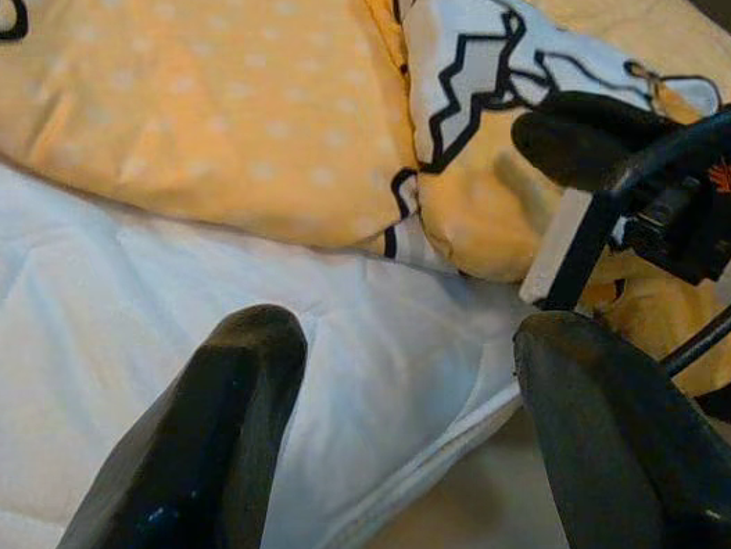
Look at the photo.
How distant is the spot at pixel column 461, row 275 from the spot at pixel column 595, row 108, in mm? Digits only.
=> 116
Tell me how far into the scene the spot at pixel column 461, row 275 sits, measured from the camera. (in mm) Digits only.
=> 302
From the camera's point of view, which is nearer: the spot at pixel column 308, row 6 or the spot at pixel column 623, row 344?
=> spot at pixel column 623, row 344
Estimate the camera's range to the spot at pixel column 430, row 322. (in mm) Digits only.
=> 285
Need to know the nearer one: the spot at pixel column 595, row 108 or the spot at pixel column 291, row 64.
=> spot at pixel column 595, row 108
How long would a straight line from the spot at pixel column 430, row 322 to the spot at pixel column 207, row 244 be, in mm? Digits only.
=> 116
Can you tell how far the spot at pixel column 207, row 244 is from the camera, in mm? Digits only.
=> 241
